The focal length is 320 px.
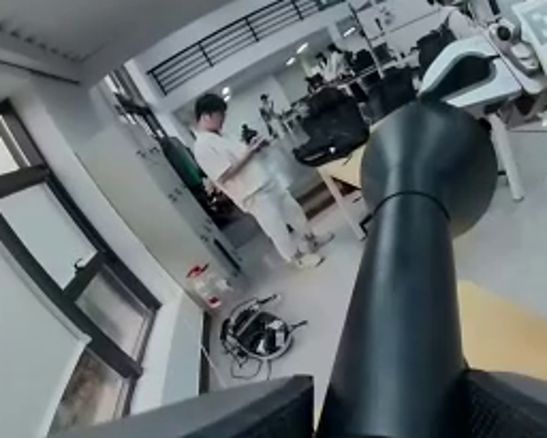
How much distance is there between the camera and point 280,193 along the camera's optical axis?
2.729 metres

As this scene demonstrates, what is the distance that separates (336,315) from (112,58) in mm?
3641

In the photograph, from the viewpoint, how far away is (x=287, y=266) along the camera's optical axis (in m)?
3.037

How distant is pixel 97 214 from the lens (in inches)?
110.25

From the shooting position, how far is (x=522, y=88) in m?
0.251

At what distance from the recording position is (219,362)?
96.05 inches

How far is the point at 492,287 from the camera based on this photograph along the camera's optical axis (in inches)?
54.67

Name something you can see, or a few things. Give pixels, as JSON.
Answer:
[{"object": "cone", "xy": [398, 291]}]

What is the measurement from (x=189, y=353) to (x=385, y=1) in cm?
427.8

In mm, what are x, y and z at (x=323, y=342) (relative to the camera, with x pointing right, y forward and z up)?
(277, 1903, -760)

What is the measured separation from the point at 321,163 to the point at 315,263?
2.992 ft

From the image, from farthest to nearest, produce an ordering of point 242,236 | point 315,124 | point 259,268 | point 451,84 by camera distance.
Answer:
1. point 242,236
2. point 259,268
3. point 315,124
4. point 451,84

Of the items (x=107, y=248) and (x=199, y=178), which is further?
(x=199, y=178)

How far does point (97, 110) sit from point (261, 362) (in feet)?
11.025

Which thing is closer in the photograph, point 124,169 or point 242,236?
point 124,169

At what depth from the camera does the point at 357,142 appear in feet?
6.806

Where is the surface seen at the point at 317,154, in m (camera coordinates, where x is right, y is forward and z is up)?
(0.290, 2.219, 0.446)

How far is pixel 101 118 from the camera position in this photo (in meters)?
3.740
